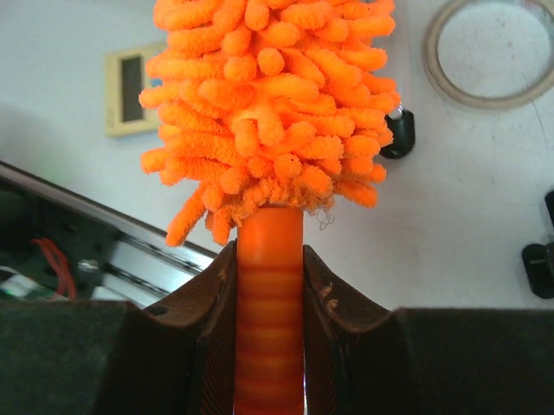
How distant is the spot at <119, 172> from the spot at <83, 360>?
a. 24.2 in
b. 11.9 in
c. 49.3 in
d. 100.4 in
b.
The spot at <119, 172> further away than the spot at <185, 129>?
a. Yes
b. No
a.
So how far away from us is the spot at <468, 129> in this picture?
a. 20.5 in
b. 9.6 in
b.
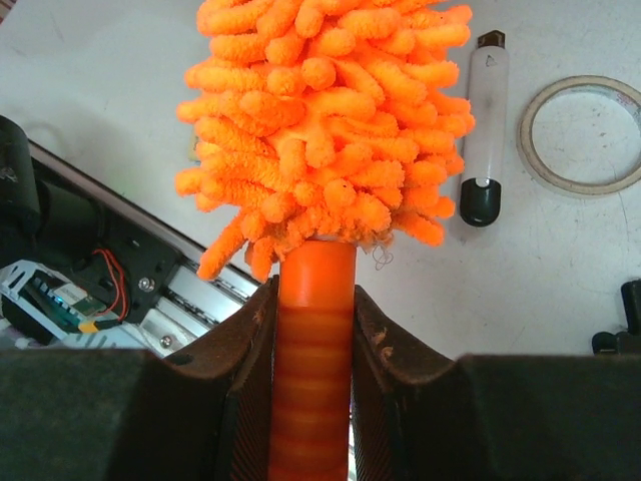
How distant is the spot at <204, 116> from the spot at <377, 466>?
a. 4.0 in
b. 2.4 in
a.
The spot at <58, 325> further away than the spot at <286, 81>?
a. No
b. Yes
b.
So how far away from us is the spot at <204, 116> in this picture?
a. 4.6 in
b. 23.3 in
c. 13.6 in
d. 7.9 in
a.
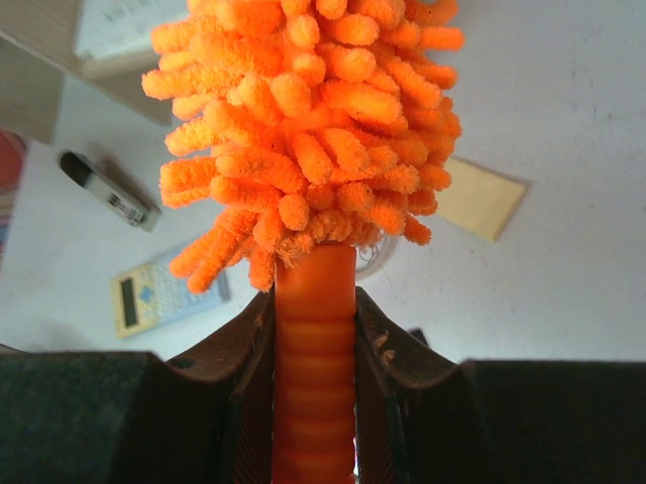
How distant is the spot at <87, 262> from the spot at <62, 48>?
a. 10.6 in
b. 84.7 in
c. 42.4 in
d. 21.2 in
a.
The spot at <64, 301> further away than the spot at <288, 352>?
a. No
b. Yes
b.
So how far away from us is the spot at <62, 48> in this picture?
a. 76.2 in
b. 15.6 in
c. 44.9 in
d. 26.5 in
b.
